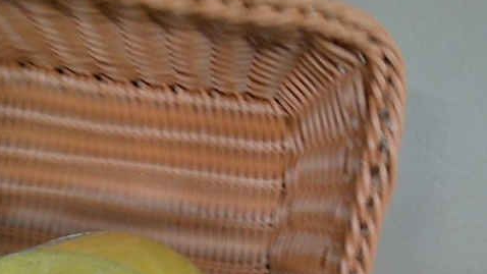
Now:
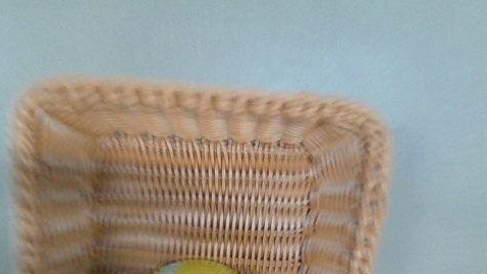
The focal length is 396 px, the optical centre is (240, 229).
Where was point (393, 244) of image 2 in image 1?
[397, 254]
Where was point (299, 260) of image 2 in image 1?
[265, 265]
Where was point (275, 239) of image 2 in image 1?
[234, 232]
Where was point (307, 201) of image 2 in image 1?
[281, 180]
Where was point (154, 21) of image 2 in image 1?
out of view
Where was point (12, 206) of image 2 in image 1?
out of view
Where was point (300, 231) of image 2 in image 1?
[268, 223]
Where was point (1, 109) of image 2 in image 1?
out of view
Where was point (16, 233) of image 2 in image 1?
out of view
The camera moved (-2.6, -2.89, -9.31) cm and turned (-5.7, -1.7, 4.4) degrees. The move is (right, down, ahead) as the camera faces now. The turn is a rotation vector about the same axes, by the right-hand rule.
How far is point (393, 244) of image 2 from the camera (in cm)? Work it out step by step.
Same point in image 1: (397, 254)
Lens distortion: small
Corrected for the turn = (397, 254) rotated by (5.7, 1.7, -4.4) degrees = (411, 202)
Shift in y = 202 - 244 = -42 px
Pixels from centre = 202 - 229 = -27 px
Depth = (focal length · move down - pixels from centre · move ahead) / shift = (396 · (-2.89) - (-27) · (-9.31)) / (-42) = (-1144.44 - 251.37) / (-42) = -1395.81 / (-42) = 33.2 cm
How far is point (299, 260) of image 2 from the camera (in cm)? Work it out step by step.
Same point in image 1: (265, 265)
Lens distortion: small
Corrected for the turn = (265, 265) rotated by (5.7, 1.7, -4.4) degrees = (278, 223)
Shift in y = 223 - 260 = -37 px
Pixels from centre = 223 - 229 = -6 px
Depth = (focal length · move down - pixels from centre · move ahead) / shift = (396 · (-2.89) - (-6) · (-9.31)) / (-37) = (-1144.44 - 55.86) / (-37) = -1200.3 / (-37) = 32.4 cm
